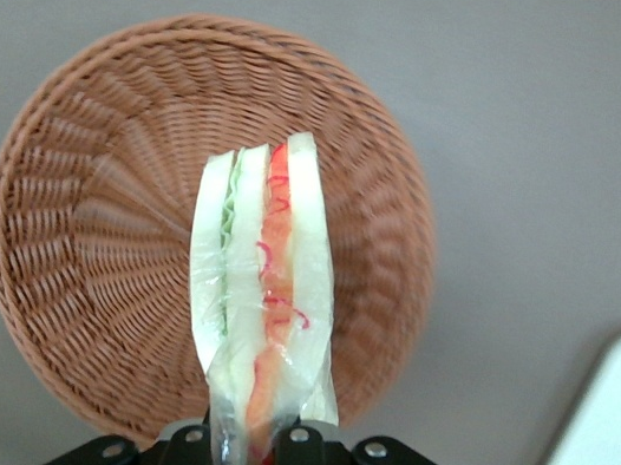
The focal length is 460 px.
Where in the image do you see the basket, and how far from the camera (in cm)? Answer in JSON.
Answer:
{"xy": [69, 235], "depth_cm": 33.4}

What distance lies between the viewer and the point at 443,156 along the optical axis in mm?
332

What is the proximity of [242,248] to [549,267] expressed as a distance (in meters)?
0.26

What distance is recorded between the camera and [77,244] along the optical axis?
1.102 ft

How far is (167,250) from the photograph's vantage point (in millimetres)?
334

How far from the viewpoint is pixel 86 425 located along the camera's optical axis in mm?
369

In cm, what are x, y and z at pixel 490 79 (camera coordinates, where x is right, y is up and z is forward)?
(12.4, 10.5, 32.5)

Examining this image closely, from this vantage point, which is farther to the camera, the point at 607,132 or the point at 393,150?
the point at 607,132

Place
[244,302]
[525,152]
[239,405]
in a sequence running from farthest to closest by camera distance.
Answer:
[525,152] → [244,302] → [239,405]

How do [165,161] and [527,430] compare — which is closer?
[165,161]

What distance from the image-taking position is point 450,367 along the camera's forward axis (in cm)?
35.1

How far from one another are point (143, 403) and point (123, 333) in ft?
0.18

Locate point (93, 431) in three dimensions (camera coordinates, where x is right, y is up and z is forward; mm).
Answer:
(-182, -167, 369)

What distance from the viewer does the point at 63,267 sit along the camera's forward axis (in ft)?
1.09

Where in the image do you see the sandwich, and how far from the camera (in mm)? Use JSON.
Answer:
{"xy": [262, 283], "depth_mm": 166}

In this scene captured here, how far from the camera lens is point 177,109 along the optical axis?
0.32 m

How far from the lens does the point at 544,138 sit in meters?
0.33

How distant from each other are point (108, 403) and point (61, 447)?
105 millimetres

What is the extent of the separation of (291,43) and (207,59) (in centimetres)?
5.8
